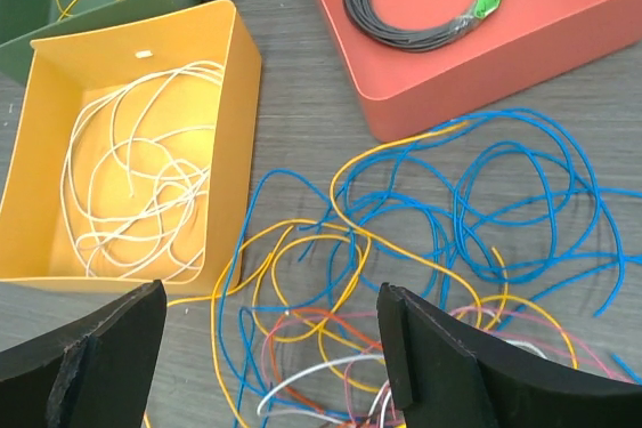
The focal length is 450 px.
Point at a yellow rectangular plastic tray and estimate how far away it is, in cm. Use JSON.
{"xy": [227, 108], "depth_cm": 30.0}
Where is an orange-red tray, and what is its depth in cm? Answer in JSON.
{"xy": [552, 51], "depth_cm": 25.5}
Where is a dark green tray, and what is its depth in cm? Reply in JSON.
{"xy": [29, 6], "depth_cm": 43.8}
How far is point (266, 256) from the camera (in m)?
0.32
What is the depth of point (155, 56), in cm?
36.1
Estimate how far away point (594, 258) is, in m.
0.25
